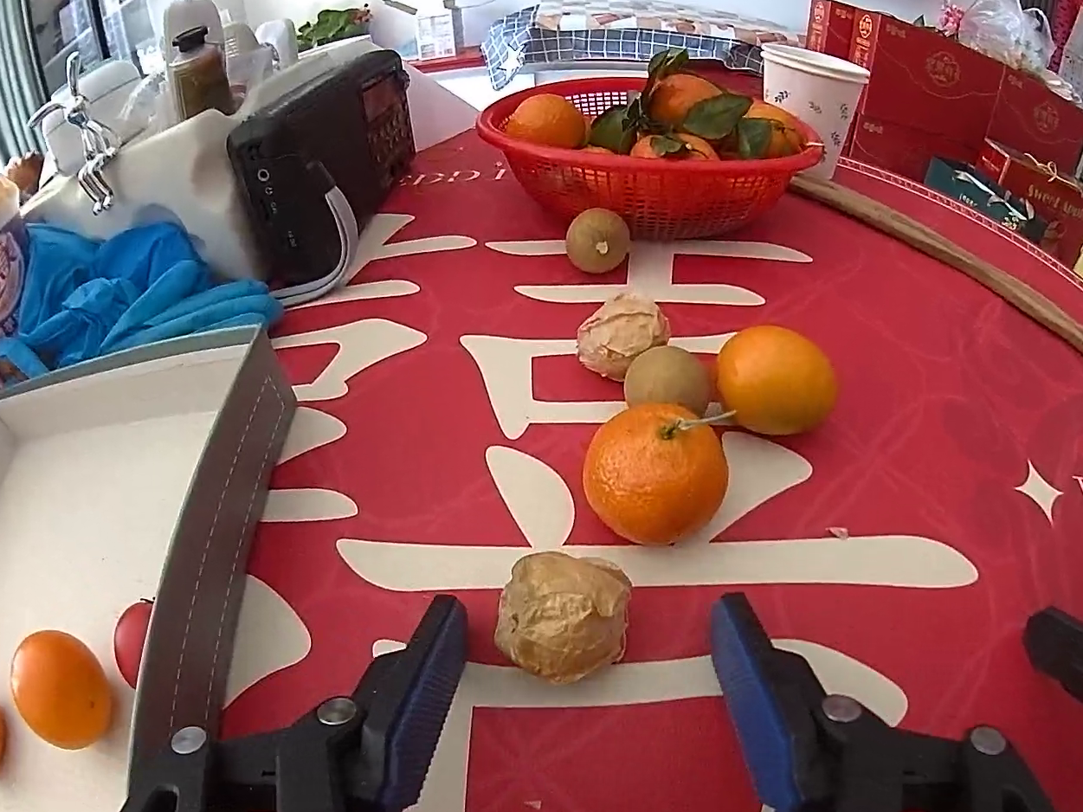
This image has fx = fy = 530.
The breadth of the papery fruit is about 27 millimeters.
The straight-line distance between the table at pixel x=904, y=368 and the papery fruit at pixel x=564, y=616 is 165 millimeters.
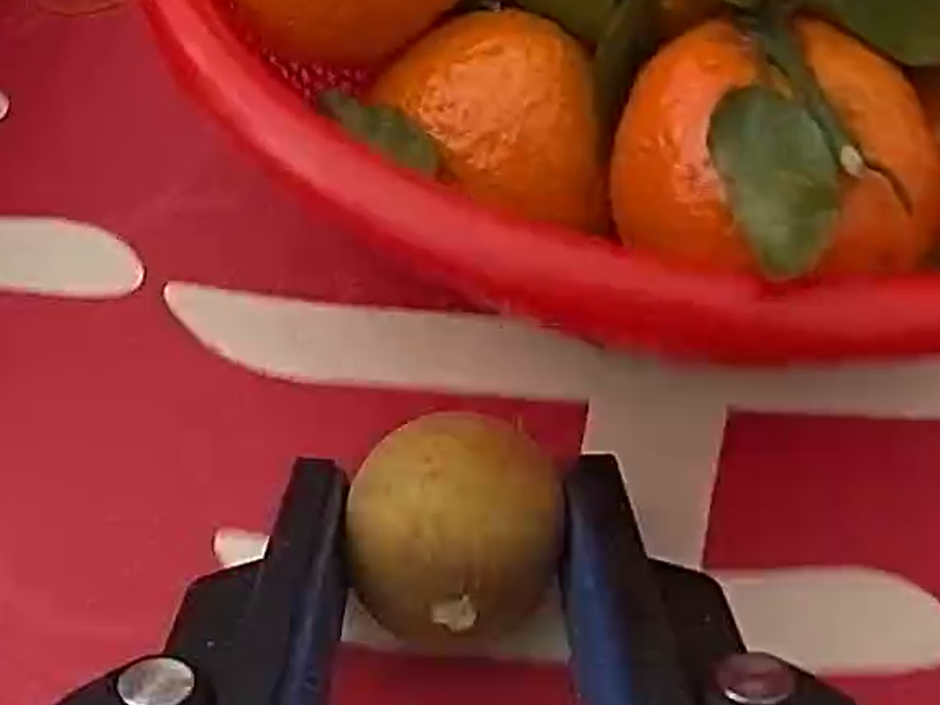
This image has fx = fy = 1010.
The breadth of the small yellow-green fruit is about 24 millimeters.
